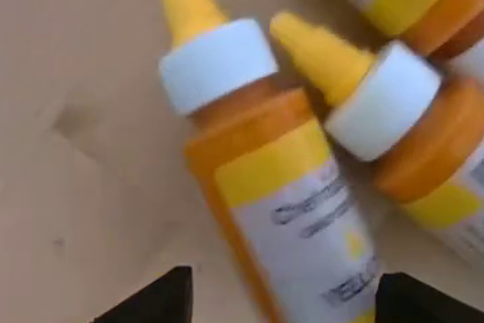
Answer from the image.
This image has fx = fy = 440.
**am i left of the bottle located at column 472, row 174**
yep

